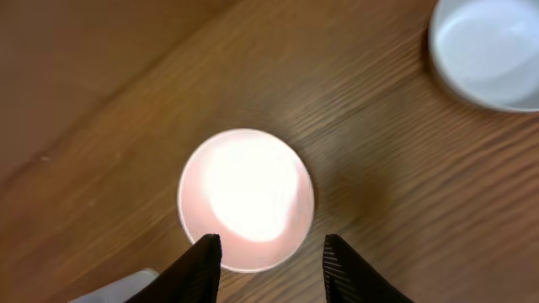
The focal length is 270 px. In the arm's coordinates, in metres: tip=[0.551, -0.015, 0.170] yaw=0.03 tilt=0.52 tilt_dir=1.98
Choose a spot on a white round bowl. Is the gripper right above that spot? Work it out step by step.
White round bowl: pixel (493, 50)
Spot straight below the gripper: (304, 196)
Gap right in the picture ≈ 0.163 m
Gap up in the picture ≈ 0.129 m
Picture right, in the arm's axes = (cos(yaw), sin(yaw)) = (cos(0.03), sin(0.03)) = (1.000, 0.030)
Picture up, in the arm's axes = (-sin(yaw), cos(yaw)) = (-0.030, 1.000)
Move = gap right × picture right + gap up × picture up = 0.163 × (1.000, 0.030) + 0.129 × (-0.030, 1.000) = (0.159, 0.134) m
Target = tip + move = (0.551, -0.015) + (0.159, 0.134) = (0.710, 0.119) m
Distance to move = √(0.159² + 0.134²) = 0.208 m
Lined up (within 0.02 m)? 0.208 ≥ 0.02, so no
